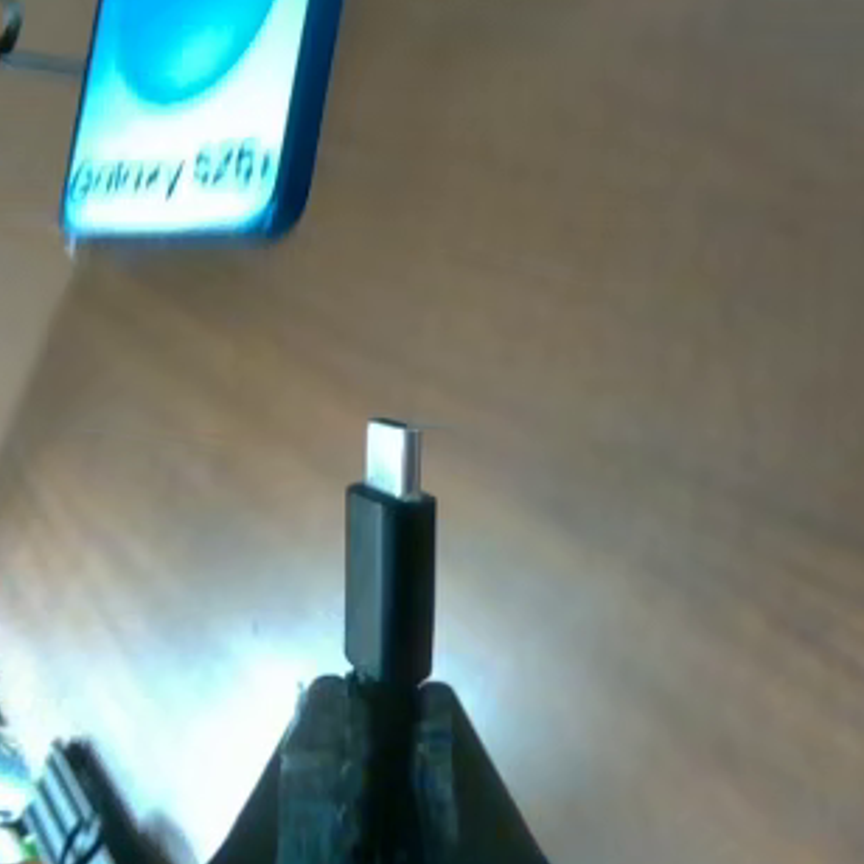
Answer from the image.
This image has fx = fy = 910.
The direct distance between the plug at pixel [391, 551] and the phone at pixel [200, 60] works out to 13.6 cm.
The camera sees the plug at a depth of 9.0 cm.
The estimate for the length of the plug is 2.6 cm.
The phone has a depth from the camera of 18.8 cm.
